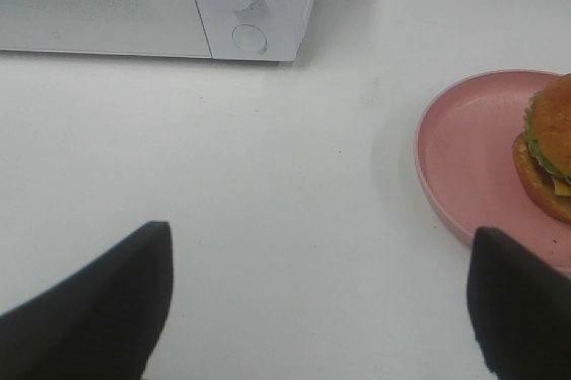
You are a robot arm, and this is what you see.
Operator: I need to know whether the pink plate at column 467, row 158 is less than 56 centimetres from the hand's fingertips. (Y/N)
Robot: Y
